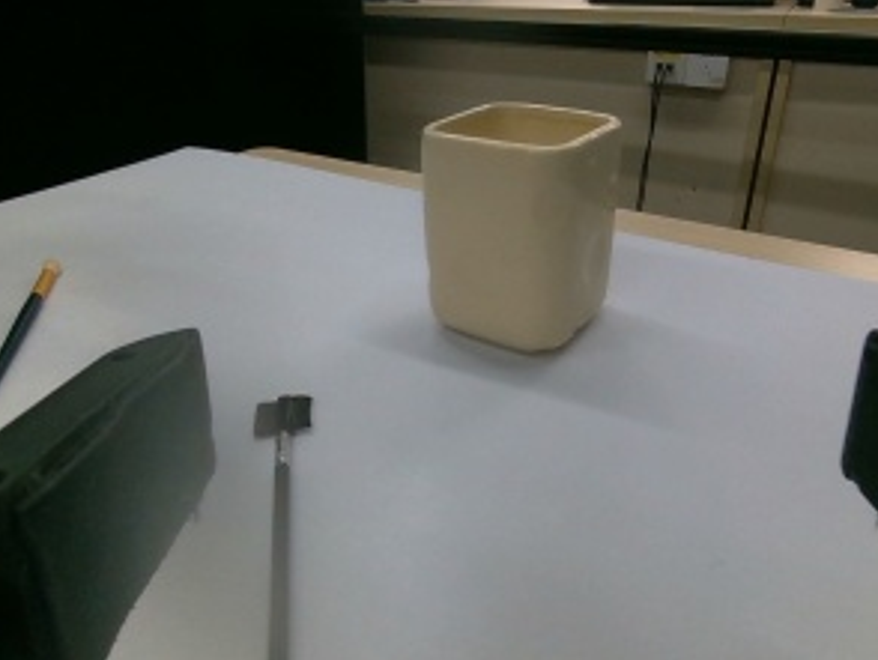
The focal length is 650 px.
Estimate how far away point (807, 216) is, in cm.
142.8
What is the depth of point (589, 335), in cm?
35.6
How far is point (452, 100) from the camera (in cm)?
170.9
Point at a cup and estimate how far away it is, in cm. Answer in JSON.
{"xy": [518, 159], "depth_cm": 28.5}
